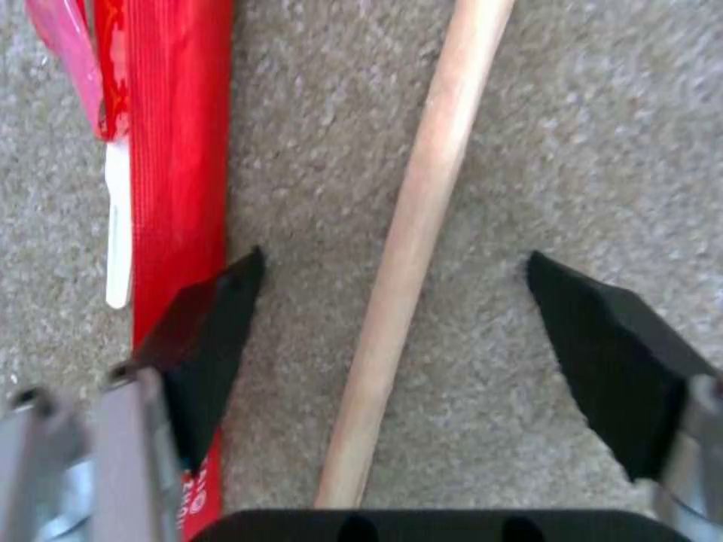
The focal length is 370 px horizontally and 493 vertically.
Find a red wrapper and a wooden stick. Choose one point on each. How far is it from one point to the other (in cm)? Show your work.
Red wrapper: at (179, 40), depth ≈ 10.4 cm
Wooden stick: at (478, 23), depth ≈ 10.7 cm
Difference in the image plane ≈ 8.6 cm
Depth difference = 10.7 - 10.4 = 0.3 cm
Distance = sqrt(difference in the image plane^2 + depth difference^2) = sqrt(8.6^2 + 0.3^2) = 8.6 cm
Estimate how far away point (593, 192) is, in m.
0.12
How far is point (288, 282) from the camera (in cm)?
13.5
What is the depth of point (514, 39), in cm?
11.7
